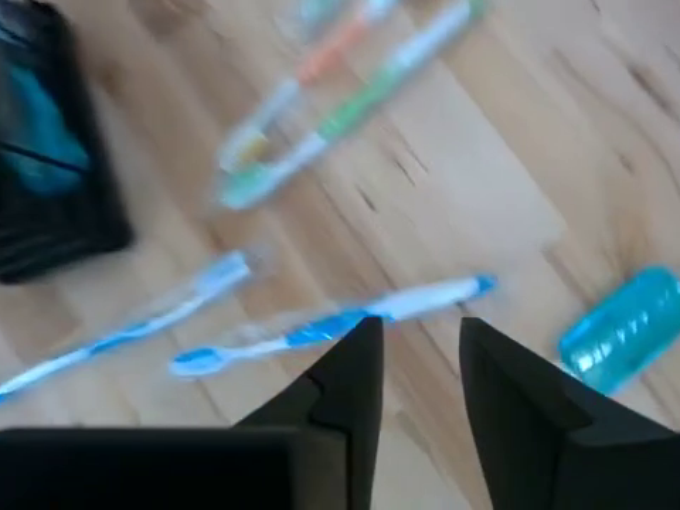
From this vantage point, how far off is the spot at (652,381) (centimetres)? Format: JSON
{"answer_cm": 22.7}
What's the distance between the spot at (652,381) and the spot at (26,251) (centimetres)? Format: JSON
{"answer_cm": 35.1}
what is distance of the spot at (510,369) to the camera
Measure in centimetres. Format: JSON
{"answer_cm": 7.5}
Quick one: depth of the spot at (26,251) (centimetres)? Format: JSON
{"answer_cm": 27.4}
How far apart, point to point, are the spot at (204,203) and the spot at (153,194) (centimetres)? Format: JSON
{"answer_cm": 3.2}
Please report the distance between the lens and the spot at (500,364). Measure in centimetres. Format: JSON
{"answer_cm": 7.7}
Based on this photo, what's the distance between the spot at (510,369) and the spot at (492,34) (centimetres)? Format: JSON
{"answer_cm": 23.7}
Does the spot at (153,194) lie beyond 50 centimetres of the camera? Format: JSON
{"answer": false}
